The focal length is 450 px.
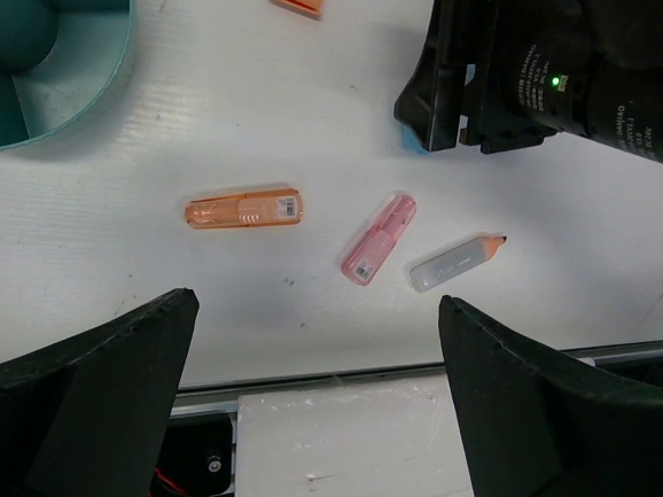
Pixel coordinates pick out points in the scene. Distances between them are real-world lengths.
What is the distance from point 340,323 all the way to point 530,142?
20.6cm

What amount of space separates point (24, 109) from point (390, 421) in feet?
1.236

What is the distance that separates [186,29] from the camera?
301 mm

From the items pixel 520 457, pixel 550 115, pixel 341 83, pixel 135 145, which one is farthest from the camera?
pixel 341 83

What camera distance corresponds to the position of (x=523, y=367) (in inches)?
3.33

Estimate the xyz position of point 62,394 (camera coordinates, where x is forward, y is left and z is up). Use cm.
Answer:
(7.8, 4.7, -2.5)

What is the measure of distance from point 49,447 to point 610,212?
1.756ft

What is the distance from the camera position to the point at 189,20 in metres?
0.300

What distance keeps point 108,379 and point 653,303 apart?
621 millimetres

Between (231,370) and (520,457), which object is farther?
(231,370)

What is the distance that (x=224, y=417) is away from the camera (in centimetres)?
36.6

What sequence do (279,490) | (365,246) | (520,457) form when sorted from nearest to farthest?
(520,457)
(365,246)
(279,490)

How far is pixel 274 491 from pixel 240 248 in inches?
8.80

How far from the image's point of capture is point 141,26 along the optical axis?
0.291 metres

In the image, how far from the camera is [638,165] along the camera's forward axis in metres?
0.477

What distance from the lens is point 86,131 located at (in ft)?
0.961

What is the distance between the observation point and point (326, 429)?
402 millimetres

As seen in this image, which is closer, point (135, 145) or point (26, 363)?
point (26, 363)

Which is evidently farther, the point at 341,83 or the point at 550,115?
the point at 341,83

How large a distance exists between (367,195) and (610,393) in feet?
1.027

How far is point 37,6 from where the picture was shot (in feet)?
0.702

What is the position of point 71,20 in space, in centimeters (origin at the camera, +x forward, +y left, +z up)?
(25.7, 14.9, 13.1)

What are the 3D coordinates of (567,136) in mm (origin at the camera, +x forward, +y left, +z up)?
(434, -229, 109)
